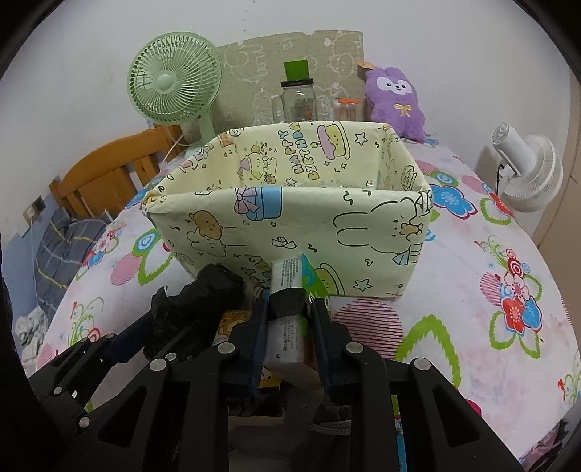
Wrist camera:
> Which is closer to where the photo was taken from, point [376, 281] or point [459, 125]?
point [376, 281]
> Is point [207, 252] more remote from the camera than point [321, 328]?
yes
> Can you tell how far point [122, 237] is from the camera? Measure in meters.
0.293 m
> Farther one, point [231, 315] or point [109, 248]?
point [109, 248]
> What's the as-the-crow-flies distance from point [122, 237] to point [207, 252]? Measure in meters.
0.250 m
